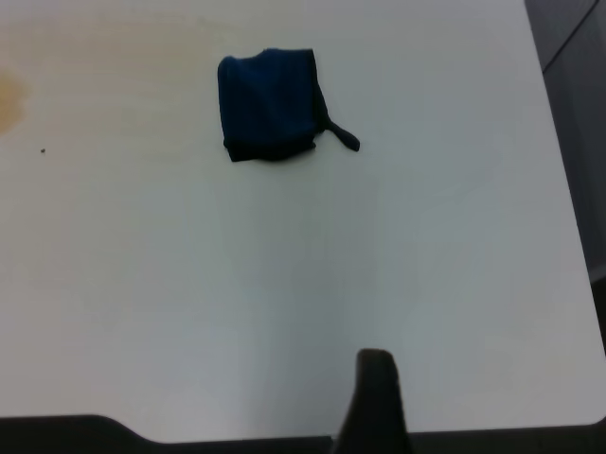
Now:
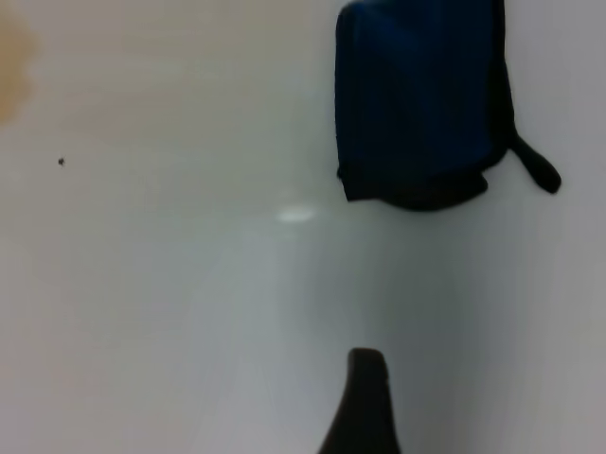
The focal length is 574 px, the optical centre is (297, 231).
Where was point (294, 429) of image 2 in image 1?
[207, 301]
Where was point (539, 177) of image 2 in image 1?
[347, 142]
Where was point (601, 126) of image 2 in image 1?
[379, 113]
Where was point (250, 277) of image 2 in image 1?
[171, 210]
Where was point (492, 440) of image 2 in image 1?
[338, 295]
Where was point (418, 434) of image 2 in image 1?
[289, 296]
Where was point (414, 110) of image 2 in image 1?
[267, 108]
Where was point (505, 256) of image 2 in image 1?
[332, 187]
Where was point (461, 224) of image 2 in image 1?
[304, 171]
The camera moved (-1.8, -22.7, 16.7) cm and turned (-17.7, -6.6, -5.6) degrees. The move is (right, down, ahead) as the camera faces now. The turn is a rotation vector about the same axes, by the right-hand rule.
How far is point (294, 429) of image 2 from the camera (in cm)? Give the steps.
Same point in image 1: (207, 301)
Lens distortion: small
With the camera's turn undone = (207, 301) rotated by (17.7, 6.6, 5.6) degrees = (276, 116)
Parallax in y = 116 − 429 = -313 px
Pixels from centre = 116 − 231 = -115 px
Depth = (focal length × move down − pixels from centre × move ahead) ÷ parallax = (574 × (-22.7) − (-115) × 16.7) ÷ (-313) = (-13029.8 − (-1920.5)) ÷ (-313) = -11109.3 ÷ (-313) = 35.5 cm
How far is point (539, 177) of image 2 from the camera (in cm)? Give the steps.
Same point in image 1: (347, 142)
Lens distortion: small
With the camera's turn undone = (347, 142) rotated by (17.7, 6.6, 5.6) degrees = (443, -49)
Parallax in y = -49 − 177 = -226 px
Pixels from centre = -49 − 231 = -280 px
Depth = (focal length × move down − pixels from centre × move ahead) ÷ parallax = (574 × (-22.7) − (-280) × 16.7) ÷ (-226) = (-13029.8 − (-4676)) ÷ (-226) = -8353.8 ÷ (-226) = 37.0 cm
